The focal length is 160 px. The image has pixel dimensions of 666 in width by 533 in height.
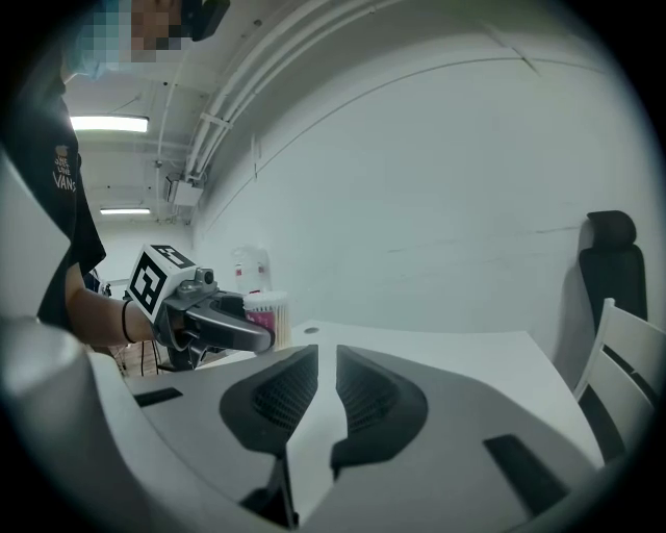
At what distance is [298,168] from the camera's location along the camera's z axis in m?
1.076

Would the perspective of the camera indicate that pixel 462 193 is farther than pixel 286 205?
No

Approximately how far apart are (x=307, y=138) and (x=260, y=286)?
4.319 feet

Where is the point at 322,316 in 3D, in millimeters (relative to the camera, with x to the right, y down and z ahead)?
(-55, 350, 1086)

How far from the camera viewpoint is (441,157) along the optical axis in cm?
56.4

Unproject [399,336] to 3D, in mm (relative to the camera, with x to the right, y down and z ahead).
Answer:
(240, 240, 494)

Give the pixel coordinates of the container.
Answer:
(266, 312)

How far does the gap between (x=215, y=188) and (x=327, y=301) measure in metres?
2.670

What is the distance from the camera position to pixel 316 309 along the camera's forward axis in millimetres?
1107

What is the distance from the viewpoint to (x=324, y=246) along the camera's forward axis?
3.315 ft

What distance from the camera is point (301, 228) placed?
1111 millimetres

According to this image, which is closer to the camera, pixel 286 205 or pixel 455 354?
pixel 455 354

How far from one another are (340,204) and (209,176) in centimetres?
297.6

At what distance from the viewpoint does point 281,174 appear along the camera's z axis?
1.190 m

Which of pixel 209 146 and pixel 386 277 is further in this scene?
pixel 209 146

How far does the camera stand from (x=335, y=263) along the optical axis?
0.974 metres

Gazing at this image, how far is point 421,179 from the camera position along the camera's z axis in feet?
2.091

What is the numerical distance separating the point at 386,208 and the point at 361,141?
462 millimetres
